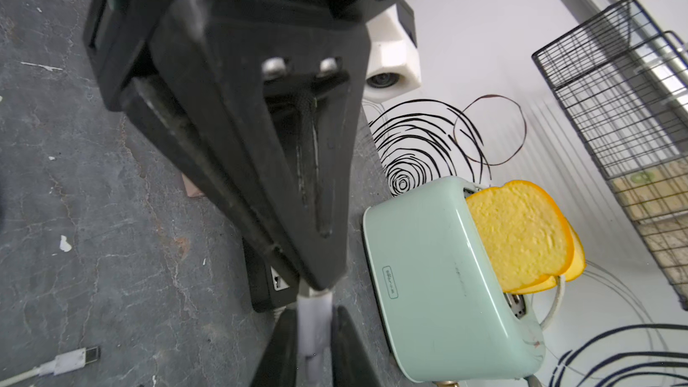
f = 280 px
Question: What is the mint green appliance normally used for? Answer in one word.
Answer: Toasting

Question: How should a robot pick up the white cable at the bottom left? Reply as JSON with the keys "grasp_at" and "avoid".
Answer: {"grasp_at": "the white plastic housing behind the metal tip", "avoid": "squeezing the metal tip or yanking the thin cord"}

Question: What's the distance between the gripper's fingertips and the spot at (x=314, y=340)?
Answer: about 0.9 cm

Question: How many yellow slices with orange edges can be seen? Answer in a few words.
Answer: Two slices

